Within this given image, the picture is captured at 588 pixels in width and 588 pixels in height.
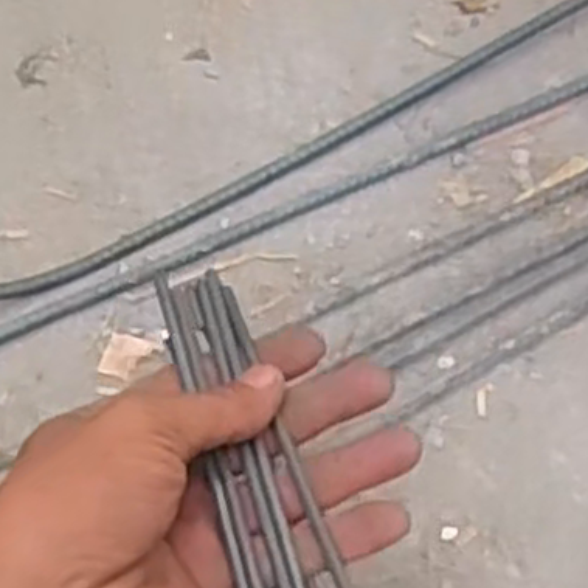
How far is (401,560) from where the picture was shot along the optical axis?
0.581 m

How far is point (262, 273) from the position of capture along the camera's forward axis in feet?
2.155

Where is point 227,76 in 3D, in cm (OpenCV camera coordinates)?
(-4.3, -13.9, 72.7)

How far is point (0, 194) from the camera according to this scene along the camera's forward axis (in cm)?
68.5

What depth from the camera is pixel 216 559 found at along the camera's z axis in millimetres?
364

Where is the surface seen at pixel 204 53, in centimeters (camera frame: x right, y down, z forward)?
(-5.9, -15.7, 73.7)

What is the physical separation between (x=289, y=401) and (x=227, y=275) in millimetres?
271

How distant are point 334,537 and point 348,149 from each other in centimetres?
38.0

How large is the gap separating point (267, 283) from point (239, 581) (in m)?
0.311

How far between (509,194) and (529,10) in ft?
0.479

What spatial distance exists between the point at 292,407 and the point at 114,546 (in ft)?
0.321

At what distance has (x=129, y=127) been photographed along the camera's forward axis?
0.709 meters

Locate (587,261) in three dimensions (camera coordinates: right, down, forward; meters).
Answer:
(0.165, -0.019, 0.663)

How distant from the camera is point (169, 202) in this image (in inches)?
26.93

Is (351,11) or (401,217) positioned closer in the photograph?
(401,217)

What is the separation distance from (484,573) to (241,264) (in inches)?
8.40

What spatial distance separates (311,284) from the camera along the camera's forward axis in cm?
65.4

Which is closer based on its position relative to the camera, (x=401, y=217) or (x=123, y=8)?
(x=401, y=217)

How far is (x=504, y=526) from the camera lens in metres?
0.596

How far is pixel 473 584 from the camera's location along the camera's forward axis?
0.582 metres

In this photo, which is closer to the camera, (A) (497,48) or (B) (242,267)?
(B) (242,267)
